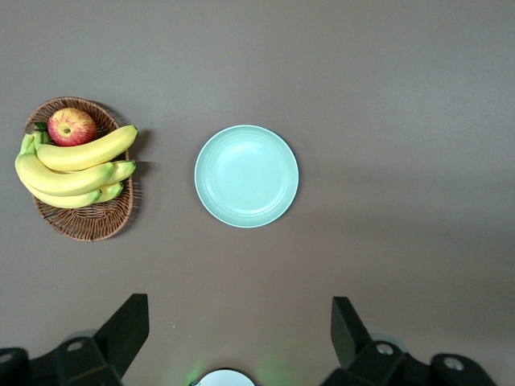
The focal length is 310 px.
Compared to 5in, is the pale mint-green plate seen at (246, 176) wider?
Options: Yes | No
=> Yes
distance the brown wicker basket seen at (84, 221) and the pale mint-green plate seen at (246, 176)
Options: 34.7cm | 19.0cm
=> 34.7cm
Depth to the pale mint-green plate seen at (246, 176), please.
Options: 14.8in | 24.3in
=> 24.3in
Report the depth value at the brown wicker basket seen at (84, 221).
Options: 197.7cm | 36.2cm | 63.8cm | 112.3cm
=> 63.8cm
